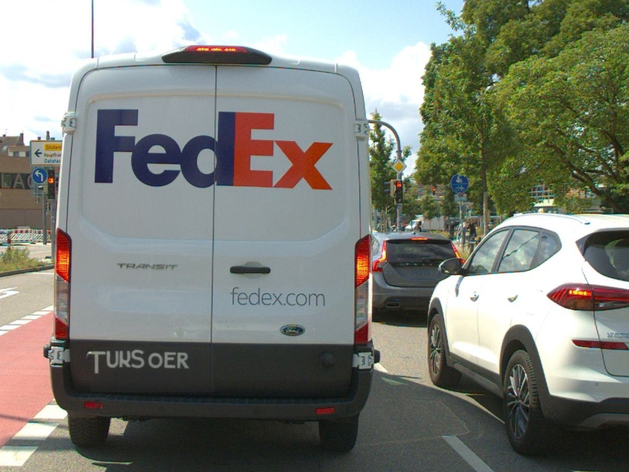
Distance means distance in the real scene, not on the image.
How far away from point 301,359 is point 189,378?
0.65 meters

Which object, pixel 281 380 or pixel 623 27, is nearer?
pixel 281 380

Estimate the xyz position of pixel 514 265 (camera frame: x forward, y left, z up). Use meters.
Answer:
(7.37, -1.64, -0.23)

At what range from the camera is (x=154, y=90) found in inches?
205

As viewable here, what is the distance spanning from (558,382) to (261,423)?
195 centimetres

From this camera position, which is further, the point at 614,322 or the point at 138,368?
the point at 614,322

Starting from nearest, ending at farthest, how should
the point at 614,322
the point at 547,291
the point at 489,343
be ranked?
the point at 614,322, the point at 547,291, the point at 489,343

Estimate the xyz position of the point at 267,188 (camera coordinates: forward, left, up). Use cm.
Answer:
(520, 28, 27)

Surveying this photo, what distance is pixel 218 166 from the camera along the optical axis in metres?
5.15

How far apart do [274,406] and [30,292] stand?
49.0 ft

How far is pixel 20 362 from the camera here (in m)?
9.53

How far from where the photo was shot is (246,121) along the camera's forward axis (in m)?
5.21

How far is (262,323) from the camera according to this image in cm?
511

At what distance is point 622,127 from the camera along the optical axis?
33712 mm

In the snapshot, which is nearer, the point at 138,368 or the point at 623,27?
the point at 138,368

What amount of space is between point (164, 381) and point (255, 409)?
55 cm

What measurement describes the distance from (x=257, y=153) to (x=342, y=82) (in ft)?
2.22

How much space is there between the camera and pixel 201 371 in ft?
16.4

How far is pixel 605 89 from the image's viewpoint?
31.8m

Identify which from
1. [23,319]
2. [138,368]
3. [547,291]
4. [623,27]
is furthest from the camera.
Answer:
[623,27]

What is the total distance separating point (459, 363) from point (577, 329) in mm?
2624

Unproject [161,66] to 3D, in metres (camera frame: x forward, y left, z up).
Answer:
(5.20, 0.92, 0.97)

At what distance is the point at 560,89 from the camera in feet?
112
